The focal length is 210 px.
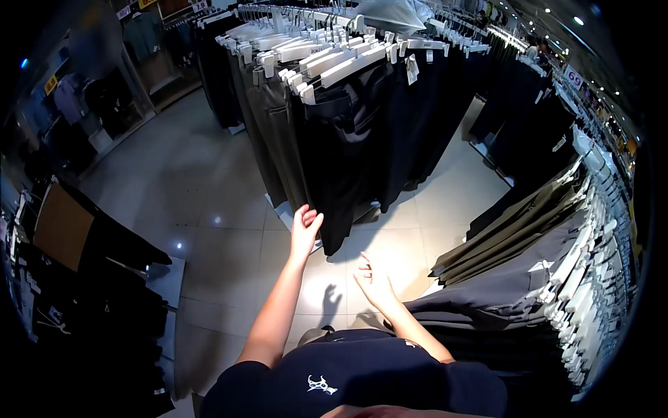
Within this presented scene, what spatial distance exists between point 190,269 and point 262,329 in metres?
1.318

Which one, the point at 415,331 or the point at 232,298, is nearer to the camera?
the point at 415,331

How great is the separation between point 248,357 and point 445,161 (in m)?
2.159

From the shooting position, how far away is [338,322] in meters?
1.182

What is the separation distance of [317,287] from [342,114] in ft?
3.838

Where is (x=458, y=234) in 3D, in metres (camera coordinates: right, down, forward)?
(1.109, 0.309, 1.476)

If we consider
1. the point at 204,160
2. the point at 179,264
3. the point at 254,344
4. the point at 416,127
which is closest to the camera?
the point at 254,344

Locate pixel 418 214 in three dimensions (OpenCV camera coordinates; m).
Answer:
(0.756, 0.140, 1.576)

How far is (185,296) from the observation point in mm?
1169

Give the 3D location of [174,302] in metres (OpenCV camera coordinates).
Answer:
(-1.017, 0.723, 1.064)

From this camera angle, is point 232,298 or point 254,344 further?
point 232,298

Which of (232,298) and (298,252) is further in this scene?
(232,298)

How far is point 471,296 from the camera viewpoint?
372 mm

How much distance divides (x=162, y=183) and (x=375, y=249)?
175.6 centimetres

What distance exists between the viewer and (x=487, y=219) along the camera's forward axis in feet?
4.428

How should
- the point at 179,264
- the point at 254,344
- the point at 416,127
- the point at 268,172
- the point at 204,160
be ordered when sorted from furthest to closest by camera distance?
1. the point at 204,160
2. the point at 179,264
3. the point at 268,172
4. the point at 416,127
5. the point at 254,344

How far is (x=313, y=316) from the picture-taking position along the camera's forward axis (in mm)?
1219

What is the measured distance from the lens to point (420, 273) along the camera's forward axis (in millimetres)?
1327

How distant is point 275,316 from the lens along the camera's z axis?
379 mm

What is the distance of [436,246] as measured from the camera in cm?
141.5

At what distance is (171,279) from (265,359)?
1421 millimetres

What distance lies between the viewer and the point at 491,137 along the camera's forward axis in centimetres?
174.3

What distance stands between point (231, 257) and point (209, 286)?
0.932ft
